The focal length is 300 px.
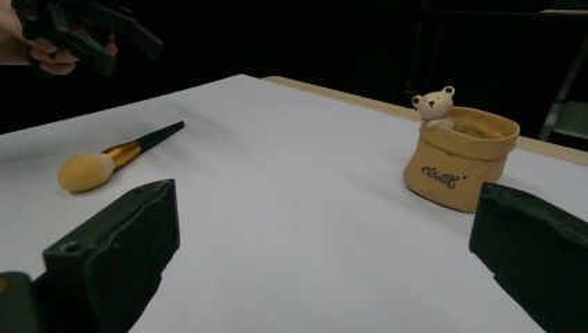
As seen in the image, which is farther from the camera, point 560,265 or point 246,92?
point 246,92

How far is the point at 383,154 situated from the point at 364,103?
0.740 feet

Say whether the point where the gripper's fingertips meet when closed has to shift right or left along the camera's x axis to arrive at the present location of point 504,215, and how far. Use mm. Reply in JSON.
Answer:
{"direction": "right", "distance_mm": 42}

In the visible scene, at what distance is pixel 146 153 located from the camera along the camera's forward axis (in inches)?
15.63

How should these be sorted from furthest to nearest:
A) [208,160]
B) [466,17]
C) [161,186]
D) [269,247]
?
[466,17] → [208,160] → [269,247] → [161,186]

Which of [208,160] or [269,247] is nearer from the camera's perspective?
[269,247]

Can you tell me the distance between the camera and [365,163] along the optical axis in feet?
1.179

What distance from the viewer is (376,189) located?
313 millimetres

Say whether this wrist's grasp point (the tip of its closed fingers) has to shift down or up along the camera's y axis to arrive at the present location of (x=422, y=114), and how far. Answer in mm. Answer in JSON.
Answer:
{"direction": "up", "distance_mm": 52}

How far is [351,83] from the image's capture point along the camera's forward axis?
1508 millimetres

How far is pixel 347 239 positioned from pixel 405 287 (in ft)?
0.194

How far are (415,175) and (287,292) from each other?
0.167 meters

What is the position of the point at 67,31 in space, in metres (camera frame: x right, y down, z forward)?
(-0.212, -0.127, 0.280)

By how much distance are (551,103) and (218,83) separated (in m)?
1.472

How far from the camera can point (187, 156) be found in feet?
1.268

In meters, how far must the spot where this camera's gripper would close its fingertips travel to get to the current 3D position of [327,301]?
0.128

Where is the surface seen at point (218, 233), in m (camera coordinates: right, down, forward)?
(-0.066, 0.059, 0.265)

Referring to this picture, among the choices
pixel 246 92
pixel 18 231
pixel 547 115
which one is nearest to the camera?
pixel 18 231

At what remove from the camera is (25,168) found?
37.0cm

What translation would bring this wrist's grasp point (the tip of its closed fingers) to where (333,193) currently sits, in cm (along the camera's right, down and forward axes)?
(3.2, 2.1, 19.7)

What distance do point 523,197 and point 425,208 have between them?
0.223 m

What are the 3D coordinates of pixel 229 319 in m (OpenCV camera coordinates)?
(-0.042, 0.100, 0.196)

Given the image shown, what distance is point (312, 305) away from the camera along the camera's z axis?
0.203 meters

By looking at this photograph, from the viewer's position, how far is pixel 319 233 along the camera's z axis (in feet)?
0.857

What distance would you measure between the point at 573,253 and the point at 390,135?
1.231 ft

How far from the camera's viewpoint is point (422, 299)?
0.669 feet

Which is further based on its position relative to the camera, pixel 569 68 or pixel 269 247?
pixel 569 68
